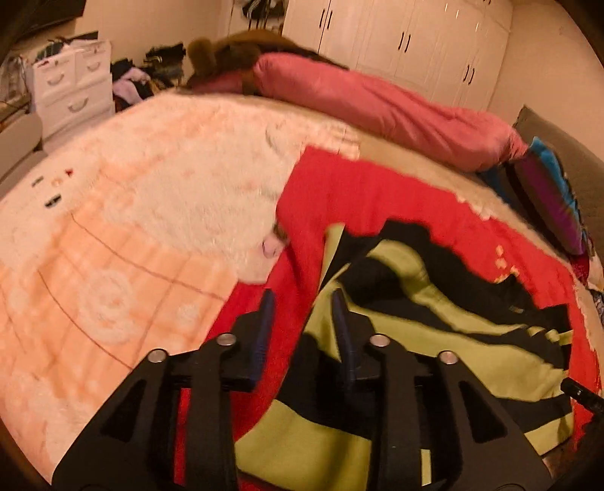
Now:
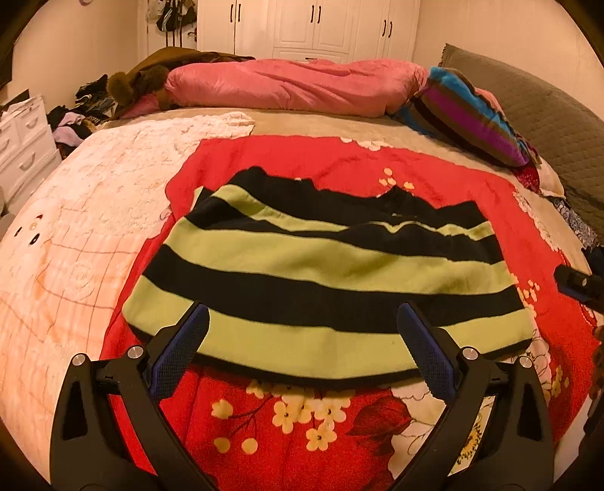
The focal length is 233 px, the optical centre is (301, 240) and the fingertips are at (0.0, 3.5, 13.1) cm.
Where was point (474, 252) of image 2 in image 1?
[560, 358]
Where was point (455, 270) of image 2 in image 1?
[553, 377]
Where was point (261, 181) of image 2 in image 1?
[428, 249]
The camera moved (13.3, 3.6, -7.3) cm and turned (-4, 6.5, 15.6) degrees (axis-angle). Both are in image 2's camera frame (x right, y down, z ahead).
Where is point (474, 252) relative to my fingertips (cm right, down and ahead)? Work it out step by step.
In image 1: (560, 358)
Lens distortion: too large to triangulate
Depth ~ 23.6 cm
Right of the camera ~ 21.9 cm
Down from the camera ~ 1.5 cm
Offset = (right, down, depth) - fingertips = (21.9, 1.5, 23.6) - (0.0, 3.5, 13.1) = (21.9, -2.0, 10.5) cm
Is that point where the fingertips would close? no
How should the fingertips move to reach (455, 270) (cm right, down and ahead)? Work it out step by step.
In image 1: (553, 377)
Lens distortion: too large to triangulate
Depth ~ 21.3 cm
Right of the camera ~ 16.8 cm
Down from the camera ~ 3.3 cm
Offset = (right, down, depth) - fingertips = (16.8, 3.3, 21.3) - (0.0, 3.5, 13.1) = (16.8, -0.2, 8.2) cm
Is that point where the fingertips would close? no
